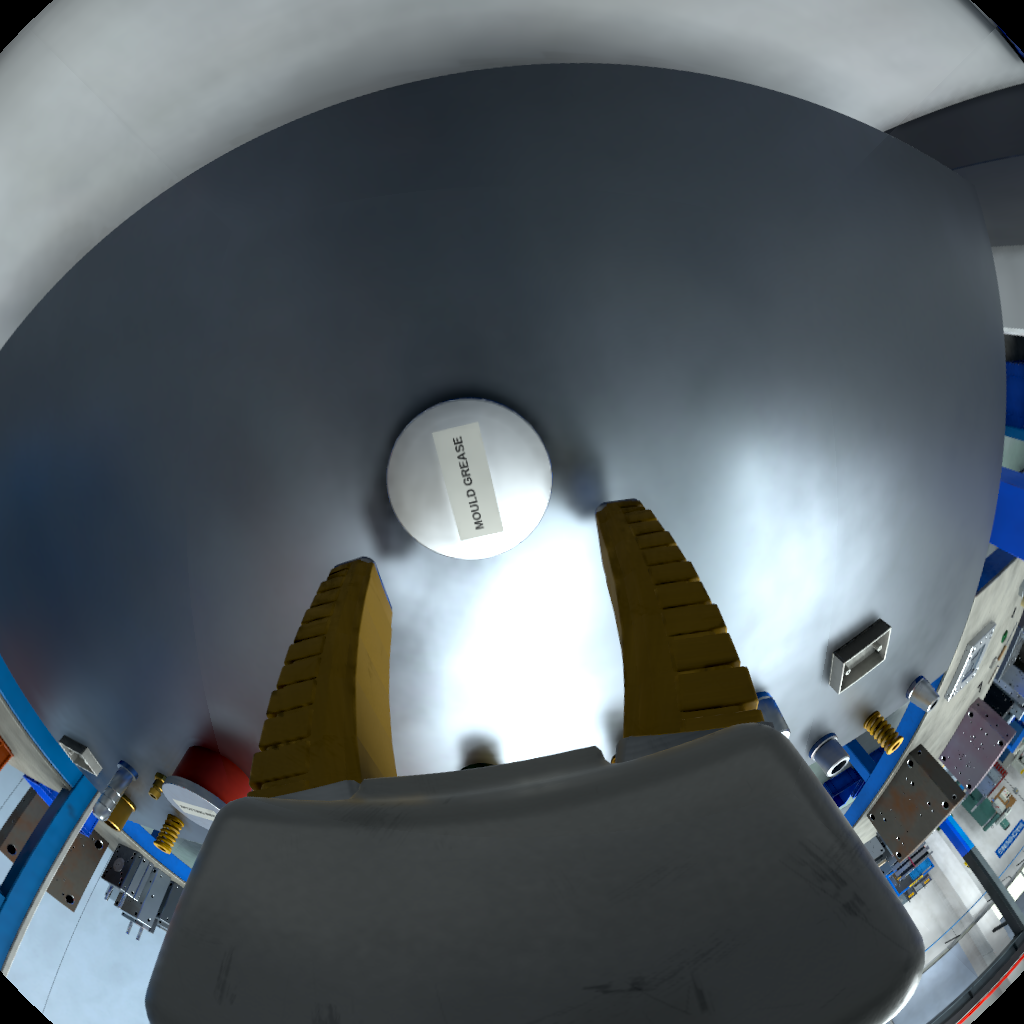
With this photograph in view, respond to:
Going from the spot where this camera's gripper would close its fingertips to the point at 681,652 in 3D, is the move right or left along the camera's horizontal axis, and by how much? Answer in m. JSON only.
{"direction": "right", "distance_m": 0.042}

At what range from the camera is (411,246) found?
0.497 ft

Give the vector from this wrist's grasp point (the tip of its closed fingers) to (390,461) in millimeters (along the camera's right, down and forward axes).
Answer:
(-43, -43, 5)

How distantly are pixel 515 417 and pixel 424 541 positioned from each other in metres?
0.068

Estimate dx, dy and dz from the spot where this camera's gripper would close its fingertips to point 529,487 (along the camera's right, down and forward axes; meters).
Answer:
(0.017, -0.032, 0.013)

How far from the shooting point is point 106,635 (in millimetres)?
202

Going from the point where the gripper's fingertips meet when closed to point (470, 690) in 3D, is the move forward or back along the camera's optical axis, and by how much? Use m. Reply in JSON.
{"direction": "forward", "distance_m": 0.058}

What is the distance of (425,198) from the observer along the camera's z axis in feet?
0.473

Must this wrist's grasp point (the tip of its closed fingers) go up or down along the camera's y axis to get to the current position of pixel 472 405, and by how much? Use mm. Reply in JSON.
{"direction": "up", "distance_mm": 65}

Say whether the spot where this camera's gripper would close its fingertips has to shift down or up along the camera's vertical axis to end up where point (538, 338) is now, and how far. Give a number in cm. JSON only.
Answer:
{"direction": "up", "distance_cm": 9.6}

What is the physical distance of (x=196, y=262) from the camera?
0.140 meters

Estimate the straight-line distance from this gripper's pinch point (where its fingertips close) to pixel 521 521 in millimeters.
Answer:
28

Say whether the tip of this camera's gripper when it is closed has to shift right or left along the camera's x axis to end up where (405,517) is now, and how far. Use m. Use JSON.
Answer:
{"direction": "left", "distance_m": 0.038}

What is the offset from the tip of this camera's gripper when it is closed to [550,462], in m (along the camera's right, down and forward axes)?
(0.026, -0.043, 0.011)

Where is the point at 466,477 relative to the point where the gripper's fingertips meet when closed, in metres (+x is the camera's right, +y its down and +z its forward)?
(-0.010, -0.036, 0.010)

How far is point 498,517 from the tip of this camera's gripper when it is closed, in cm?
2.5

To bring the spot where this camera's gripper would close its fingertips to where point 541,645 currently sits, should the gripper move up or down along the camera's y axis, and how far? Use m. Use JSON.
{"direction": "down", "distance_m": 0.051}

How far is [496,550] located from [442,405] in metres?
0.069

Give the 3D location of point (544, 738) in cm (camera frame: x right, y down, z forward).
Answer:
(2.1, 14.8, 24.2)

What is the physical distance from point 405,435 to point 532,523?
0.068 metres
